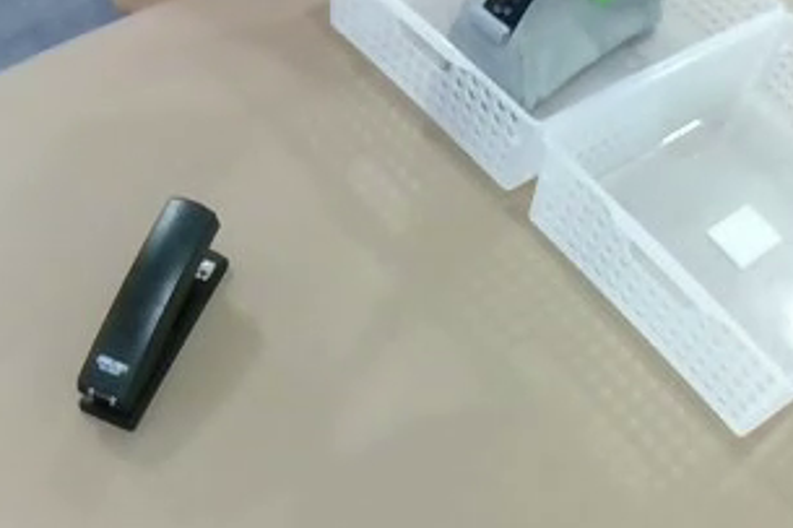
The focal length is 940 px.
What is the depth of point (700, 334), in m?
0.505
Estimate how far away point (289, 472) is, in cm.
48.3
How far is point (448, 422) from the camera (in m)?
0.510
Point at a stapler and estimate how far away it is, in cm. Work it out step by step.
Location: (152, 313)
Edge pixels: (100, 417), (209, 210)
Span in the image = √((209 - 100)² + (417 - 210)²) = 234 px
Physical span ≈ 12.0 cm
Distance = focal length × physical span / span in the image = 940 × 12.0 / 234 = 48.2 cm
